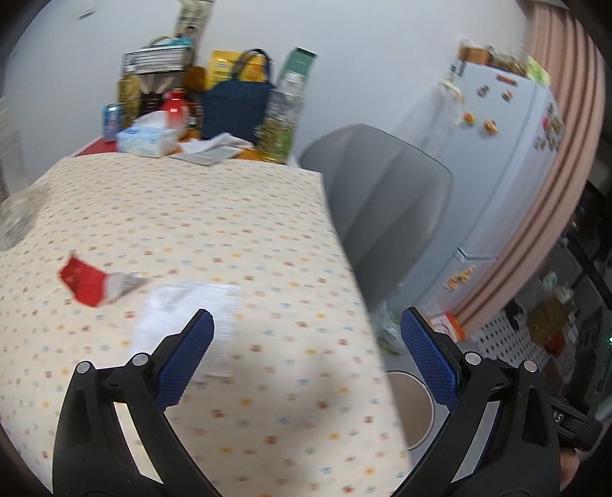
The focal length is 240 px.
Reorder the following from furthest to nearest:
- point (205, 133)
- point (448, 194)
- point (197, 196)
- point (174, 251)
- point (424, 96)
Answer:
point (424, 96), point (205, 133), point (448, 194), point (197, 196), point (174, 251)

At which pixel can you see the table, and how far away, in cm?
[268,237], 32.9 cm

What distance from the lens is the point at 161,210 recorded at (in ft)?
1.003

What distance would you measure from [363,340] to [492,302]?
1.300 m

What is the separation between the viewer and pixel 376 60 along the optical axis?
0.750m

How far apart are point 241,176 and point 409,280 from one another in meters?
1.030

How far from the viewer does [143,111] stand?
0.556m

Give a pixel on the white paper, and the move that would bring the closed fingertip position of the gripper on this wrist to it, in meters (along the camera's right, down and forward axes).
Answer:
(172,313), offset (-0.124, 0.029, 0.056)

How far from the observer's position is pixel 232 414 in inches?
5.70

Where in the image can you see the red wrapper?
(86, 283)

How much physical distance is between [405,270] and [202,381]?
479mm

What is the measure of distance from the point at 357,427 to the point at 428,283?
1.035 m

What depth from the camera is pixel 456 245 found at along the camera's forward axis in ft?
2.917

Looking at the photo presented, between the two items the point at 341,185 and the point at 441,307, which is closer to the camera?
the point at 341,185

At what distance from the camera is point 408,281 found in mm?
1161

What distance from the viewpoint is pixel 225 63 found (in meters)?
0.553

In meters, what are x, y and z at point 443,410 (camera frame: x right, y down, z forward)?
(0.707, 0.852, 0.831)

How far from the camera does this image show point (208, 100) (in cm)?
50.3

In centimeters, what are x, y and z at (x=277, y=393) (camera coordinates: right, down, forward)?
(-2.5, 12.7, 17.1)

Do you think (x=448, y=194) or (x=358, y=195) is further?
(x=358, y=195)
